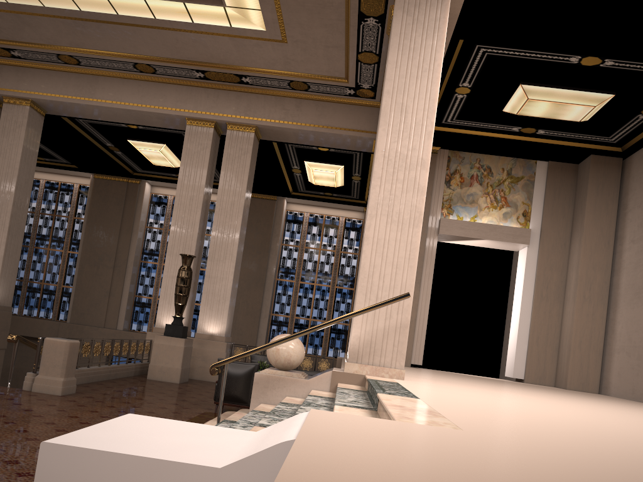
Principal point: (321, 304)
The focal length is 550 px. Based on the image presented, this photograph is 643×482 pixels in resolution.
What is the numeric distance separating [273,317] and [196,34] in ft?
36.3

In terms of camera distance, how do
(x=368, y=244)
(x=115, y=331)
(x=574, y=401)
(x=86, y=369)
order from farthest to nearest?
(x=115, y=331) > (x=86, y=369) > (x=574, y=401) > (x=368, y=244)

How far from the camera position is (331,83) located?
42.0ft

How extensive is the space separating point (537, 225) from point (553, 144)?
190 cm

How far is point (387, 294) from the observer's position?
22.5 ft

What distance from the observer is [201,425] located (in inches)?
109

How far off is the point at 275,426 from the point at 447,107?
10.5 meters

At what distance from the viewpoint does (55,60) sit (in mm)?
13570

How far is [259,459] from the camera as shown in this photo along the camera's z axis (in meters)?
1.98

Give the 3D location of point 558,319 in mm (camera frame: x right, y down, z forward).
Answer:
(5611, 362, 13094)

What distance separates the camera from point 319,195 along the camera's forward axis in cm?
2005

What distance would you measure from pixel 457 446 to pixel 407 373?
7154mm

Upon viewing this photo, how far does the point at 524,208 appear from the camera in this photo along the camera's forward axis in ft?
43.9

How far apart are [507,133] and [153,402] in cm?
951

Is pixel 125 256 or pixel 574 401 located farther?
pixel 125 256

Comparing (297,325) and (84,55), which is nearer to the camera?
(84,55)

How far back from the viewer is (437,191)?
13.5 meters

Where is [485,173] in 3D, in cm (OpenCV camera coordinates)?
(400, -319, 1347)

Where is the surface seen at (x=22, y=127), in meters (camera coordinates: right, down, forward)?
(-7.56, -4.47, 13.99)

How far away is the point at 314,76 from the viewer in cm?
1269

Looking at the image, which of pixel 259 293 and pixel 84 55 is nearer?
pixel 84 55

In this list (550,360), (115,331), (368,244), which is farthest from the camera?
(115,331)

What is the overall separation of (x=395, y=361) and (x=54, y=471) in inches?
203
